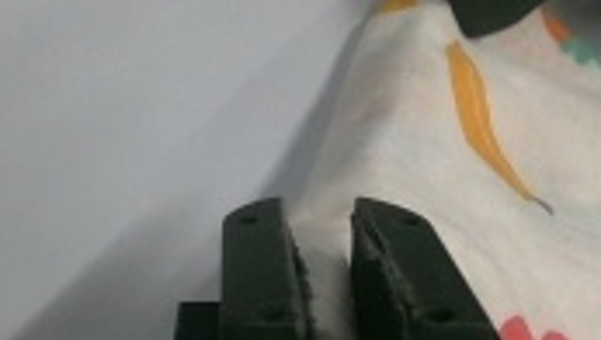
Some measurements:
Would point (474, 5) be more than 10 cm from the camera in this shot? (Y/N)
Y
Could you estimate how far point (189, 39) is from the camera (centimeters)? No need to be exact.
16 cm
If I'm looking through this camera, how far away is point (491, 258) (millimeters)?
130 mm
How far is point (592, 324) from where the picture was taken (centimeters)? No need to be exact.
14 cm
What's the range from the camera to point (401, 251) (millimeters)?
90 mm
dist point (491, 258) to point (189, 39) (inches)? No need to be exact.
3 in
